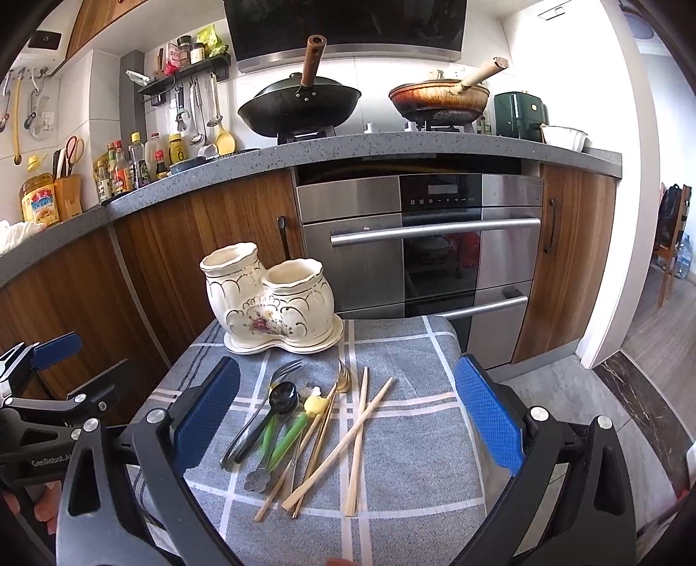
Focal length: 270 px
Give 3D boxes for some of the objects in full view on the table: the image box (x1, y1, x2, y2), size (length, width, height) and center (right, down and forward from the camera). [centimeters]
- black spoon: [234, 381, 299, 464], [11.3, 2.8, 1.6], [-9.6, 15.4, 26.1] cm

